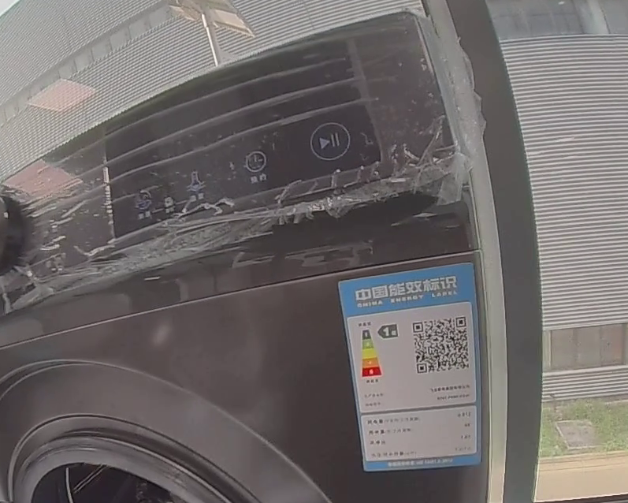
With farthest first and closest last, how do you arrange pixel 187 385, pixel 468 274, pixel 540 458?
1. pixel 540 458
2. pixel 187 385
3. pixel 468 274

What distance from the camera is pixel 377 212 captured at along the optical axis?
0.21 m

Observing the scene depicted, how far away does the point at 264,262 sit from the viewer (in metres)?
0.22

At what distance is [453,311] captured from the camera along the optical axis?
0.20m

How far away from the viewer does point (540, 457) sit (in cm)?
81.8

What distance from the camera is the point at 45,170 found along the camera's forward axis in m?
0.25

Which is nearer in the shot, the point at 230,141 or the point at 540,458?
the point at 230,141

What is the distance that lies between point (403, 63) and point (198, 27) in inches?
33.89

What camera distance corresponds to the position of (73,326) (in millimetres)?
247

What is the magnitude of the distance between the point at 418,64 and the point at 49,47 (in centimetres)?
121.1

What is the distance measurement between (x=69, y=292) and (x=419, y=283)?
0.21 meters

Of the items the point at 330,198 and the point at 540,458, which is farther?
the point at 540,458

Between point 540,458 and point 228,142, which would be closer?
point 228,142

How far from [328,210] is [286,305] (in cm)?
5.4

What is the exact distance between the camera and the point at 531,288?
682 mm

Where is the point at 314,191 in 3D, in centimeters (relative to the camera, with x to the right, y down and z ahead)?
(0.1, -2.9, 20.4)

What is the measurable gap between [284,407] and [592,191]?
809 mm

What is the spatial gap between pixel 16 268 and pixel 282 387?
20.5cm

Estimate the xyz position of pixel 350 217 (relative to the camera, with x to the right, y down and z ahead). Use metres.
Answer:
(0.018, -0.017, 0.208)

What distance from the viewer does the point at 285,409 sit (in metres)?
0.22

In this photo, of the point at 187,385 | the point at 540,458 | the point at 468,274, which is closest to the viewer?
the point at 468,274

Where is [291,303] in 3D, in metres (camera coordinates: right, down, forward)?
(-0.011, 0.027, 0.218)

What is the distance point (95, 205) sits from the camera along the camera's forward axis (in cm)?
23.4
